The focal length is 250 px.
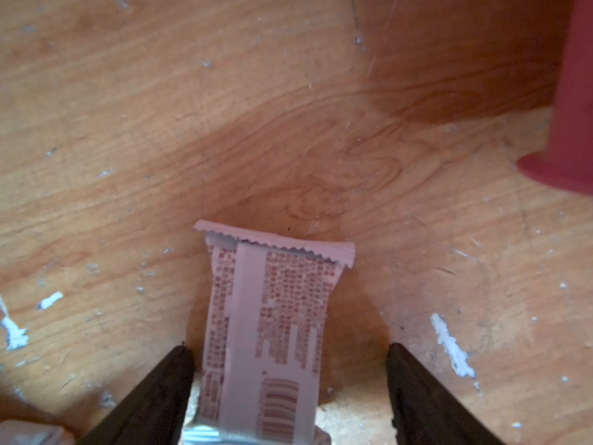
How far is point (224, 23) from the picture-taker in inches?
3.62

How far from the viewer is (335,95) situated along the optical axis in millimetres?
94

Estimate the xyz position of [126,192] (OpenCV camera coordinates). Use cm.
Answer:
(-6.7, -1.1, 9.5)

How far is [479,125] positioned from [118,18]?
142mm

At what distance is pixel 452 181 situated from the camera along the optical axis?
0.319 feet

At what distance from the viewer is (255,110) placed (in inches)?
3.70

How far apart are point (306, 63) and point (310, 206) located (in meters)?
0.050

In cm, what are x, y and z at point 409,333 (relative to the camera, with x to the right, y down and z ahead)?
(4.4, 4.1, 10.0)

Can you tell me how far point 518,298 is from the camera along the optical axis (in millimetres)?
100

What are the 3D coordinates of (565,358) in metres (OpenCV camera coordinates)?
(0.105, 0.049, 0.102)

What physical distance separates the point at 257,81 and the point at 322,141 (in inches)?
1.29

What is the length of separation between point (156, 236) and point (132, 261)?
0.045 ft

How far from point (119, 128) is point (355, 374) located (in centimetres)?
12.9

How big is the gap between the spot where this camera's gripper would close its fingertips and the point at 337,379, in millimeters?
22

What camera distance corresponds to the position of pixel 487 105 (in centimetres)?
9.6

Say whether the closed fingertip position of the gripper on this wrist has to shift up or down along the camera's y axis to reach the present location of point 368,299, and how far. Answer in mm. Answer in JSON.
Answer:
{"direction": "up", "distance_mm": 21}

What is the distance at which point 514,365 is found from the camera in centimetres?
10.2

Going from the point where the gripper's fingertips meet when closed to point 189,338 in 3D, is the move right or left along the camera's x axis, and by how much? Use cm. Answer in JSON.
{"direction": "left", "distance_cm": 4.0}

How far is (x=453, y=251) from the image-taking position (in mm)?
99

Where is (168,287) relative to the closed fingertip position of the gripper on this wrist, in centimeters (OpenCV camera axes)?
(-4.8, -2.5, 0.1)

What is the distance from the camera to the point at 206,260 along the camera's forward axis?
0.317 feet

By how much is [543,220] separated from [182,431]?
155 millimetres
